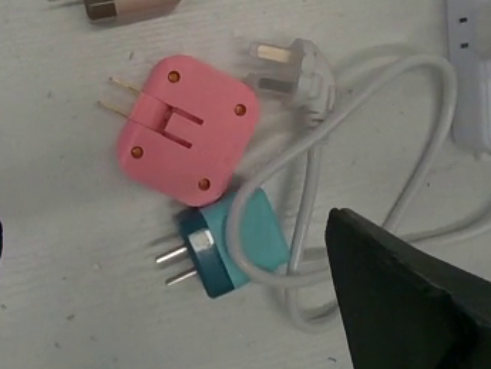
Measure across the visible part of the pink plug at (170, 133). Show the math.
Physical span ≈ 6.4 cm
Edges: (145, 185), (204, 63)
Span in pixels = √((204 - 145)² + (185 - 63)²) = 136 px
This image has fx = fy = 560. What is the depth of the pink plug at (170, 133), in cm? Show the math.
Depth = focal length × physical span / span in pixels = 560 × 6.4 / 136 = 26.4 cm
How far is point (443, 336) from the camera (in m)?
0.083
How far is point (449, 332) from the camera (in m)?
0.081
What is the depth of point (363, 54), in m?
0.293
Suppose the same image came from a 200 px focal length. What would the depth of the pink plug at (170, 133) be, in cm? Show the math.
Depth = focal length × physical span / span in pixels = 200 × 6.4 / 136 = 9.4 cm
